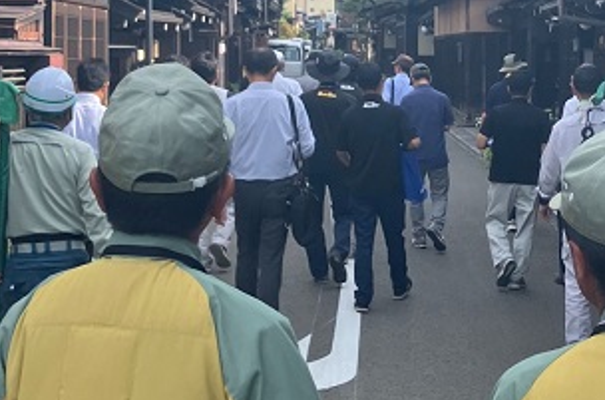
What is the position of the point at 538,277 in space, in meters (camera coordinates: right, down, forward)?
(2.18, 0.72, 13.24)

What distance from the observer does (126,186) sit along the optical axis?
2.84m

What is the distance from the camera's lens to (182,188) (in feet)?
9.30

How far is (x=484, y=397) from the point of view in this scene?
8.83m

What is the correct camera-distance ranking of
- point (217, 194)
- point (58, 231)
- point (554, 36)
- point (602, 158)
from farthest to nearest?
point (554, 36), point (58, 231), point (217, 194), point (602, 158)

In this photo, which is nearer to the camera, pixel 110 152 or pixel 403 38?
pixel 110 152

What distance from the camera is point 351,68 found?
14734 millimetres

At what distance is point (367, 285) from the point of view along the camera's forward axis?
1135 cm

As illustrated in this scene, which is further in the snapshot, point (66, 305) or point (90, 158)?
point (90, 158)

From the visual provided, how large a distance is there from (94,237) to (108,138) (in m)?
4.43

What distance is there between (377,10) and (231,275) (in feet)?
162

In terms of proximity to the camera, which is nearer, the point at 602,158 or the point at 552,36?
the point at 602,158

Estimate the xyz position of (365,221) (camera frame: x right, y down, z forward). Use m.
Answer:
(0.50, 0.17, 11.51)

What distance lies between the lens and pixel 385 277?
13256 millimetres

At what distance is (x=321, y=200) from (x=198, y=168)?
915 centimetres

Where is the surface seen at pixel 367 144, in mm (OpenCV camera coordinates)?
(510, -439, 11358)

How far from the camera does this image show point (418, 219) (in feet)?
49.7

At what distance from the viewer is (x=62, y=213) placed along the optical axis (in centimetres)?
729

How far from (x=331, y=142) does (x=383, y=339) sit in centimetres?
227

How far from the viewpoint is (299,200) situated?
9.97 metres

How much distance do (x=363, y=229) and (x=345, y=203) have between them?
2.98 ft

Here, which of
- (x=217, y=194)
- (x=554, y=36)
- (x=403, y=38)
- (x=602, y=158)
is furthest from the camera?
(x=403, y=38)

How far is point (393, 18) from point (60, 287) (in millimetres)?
58570
